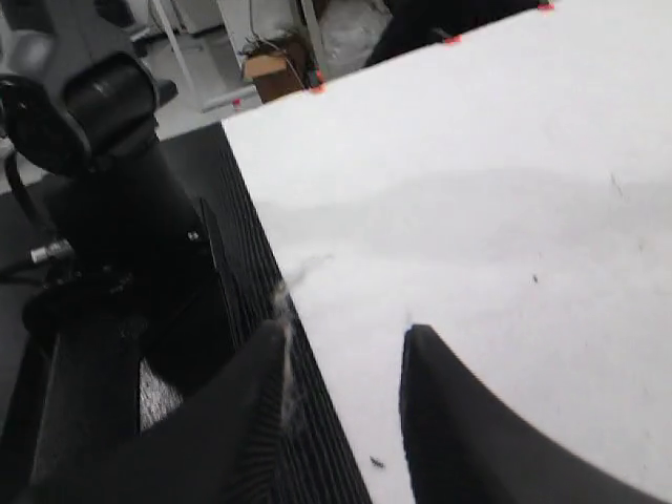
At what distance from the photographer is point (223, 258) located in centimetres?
40.7

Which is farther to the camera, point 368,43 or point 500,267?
point 368,43

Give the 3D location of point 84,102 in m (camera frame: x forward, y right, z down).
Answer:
(0.328, -0.166, -0.082)

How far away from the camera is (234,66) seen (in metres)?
2.78

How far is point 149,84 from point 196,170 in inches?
7.97

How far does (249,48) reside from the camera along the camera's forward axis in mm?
2281

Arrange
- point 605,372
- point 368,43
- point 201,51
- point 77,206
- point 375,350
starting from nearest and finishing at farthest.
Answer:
1. point 605,372
2. point 375,350
3. point 77,206
4. point 368,43
5. point 201,51

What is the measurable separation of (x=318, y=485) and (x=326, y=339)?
8.9 centimetres

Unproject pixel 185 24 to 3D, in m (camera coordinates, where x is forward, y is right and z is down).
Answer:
(3.026, -0.944, -1.213)

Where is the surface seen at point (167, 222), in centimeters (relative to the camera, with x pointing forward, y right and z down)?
(40.6, -14.1, -0.7)

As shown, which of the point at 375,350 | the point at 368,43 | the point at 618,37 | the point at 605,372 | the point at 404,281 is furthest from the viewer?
the point at 368,43

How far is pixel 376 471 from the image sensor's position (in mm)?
237

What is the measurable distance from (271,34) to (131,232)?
6.943 ft

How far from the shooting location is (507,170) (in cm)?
40.8

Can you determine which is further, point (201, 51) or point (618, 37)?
point (201, 51)

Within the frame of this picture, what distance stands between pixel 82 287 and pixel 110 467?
1.192 ft

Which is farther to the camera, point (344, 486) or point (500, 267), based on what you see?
point (500, 267)

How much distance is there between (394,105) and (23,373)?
42.4 centimetres

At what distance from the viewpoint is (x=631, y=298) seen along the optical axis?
277 millimetres

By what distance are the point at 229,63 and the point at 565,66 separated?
8.464 ft

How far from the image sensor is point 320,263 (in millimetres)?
374

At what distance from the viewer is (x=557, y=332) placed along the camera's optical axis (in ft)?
0.89

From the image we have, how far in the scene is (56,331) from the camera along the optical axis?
37.8 cm
